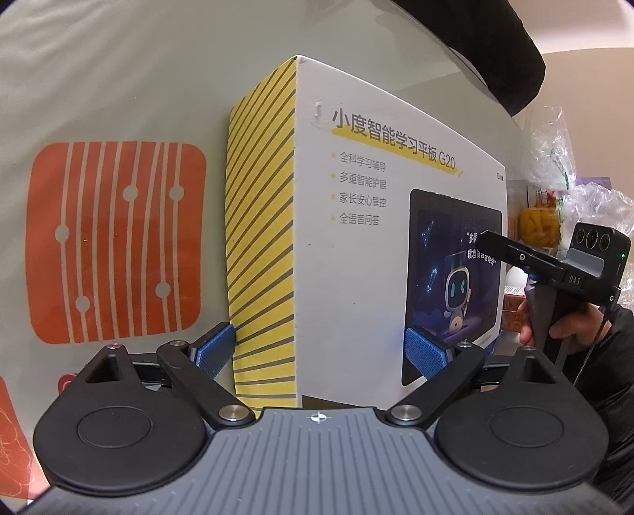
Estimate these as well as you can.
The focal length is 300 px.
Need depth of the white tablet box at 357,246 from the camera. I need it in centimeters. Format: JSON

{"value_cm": 11.4}

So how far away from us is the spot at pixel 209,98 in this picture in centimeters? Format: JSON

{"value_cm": 14.2}

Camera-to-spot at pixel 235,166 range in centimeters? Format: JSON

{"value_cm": 13.7}

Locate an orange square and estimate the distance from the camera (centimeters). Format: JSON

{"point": [115, 242], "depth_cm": 11.9}

